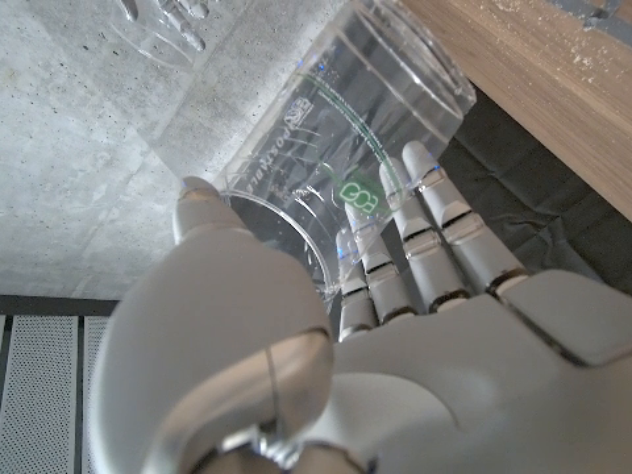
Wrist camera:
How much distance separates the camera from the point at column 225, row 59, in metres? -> approximately 0.910 m
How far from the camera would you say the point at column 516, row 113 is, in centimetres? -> approximately 44.1 cm
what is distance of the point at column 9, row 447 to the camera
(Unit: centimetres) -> approximately 99.9 cm
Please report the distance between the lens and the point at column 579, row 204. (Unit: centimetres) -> approximately 38.1 cm
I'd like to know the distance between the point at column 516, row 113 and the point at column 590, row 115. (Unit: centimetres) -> approximately 17.7 cm
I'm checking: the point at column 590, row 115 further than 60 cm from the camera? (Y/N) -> N
